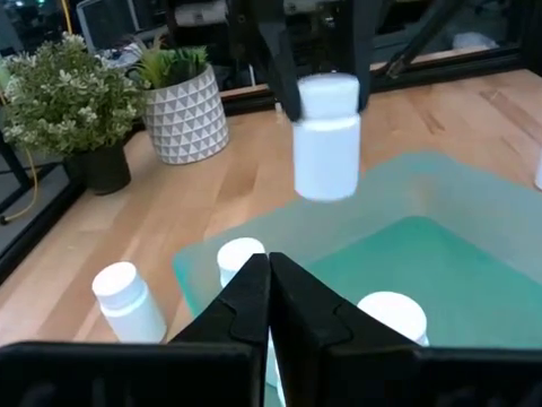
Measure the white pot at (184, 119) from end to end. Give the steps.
Actual size ≈ 11.7 cm
Edges: (174, 86), (203, 158)
Size in pixels = sqrt((203 - 174)^2 + (158 - 86)^2) = 78 px
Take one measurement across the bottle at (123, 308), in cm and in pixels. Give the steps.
Actual size ≈ 3.7 cm
Edges: (106, 318), (151, 295)
Size in pixels = sqrt((151 - 106)^2 + (318 - 295)^2) = 51 px
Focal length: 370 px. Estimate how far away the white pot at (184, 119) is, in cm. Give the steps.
Depth = focal length * actual size / size in pixels = 370 * 11.7 / 78 = 55.5 cm
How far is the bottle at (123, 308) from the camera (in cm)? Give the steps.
Depth = focal length * actual size / size in pixels = 370 * 3.7 / 51 = 26.8 cm
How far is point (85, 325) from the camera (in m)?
0.339
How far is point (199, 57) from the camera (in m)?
0.526
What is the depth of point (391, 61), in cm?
62.4
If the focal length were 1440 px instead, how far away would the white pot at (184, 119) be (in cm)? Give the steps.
Depth = focal length * actual size / size in pixels = 1440 * 11.7 / 78 = 216.0 cm
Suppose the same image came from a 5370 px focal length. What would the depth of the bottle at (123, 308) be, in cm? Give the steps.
Depth = focal length * actual size / size in pixels = 5370 * 3.7 / 51 = 389.6 cm
